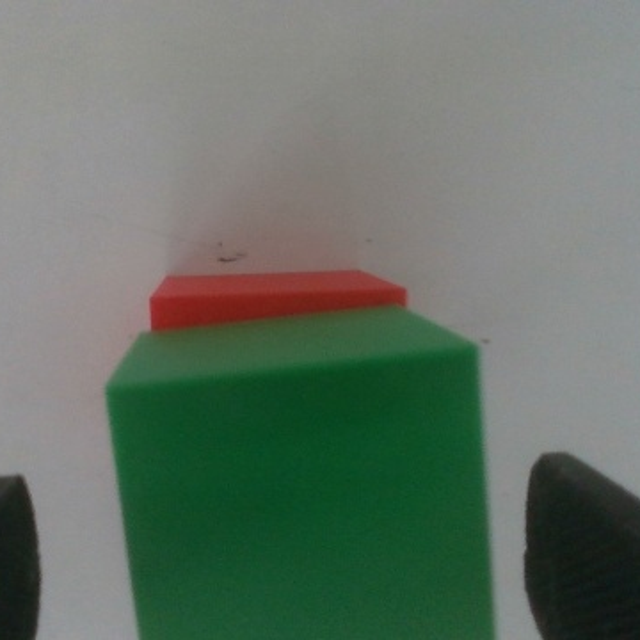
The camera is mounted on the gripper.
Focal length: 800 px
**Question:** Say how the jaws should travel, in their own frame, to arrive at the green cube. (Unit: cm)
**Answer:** left 0.0 cm, up 1.3 cm and forward 0.5 cm

